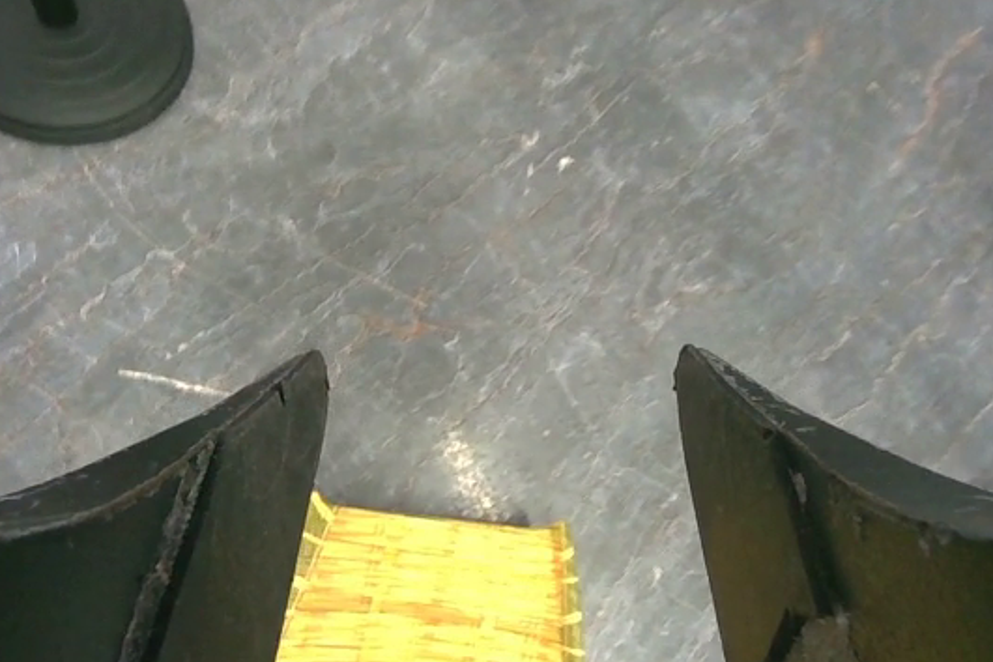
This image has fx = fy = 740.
Question: How far should the hand move laterally to line up with the folding stand at (57, 32) (inches)? No need to be exact. Answer in a sentence.
Answer: That's 8 inches to the left.

Question: distance from camera to the folding stand at (57, 32) (inches)? No need to be exact. Tell me briefly.
Answer: Roughly 13 inches from the viewpoint.

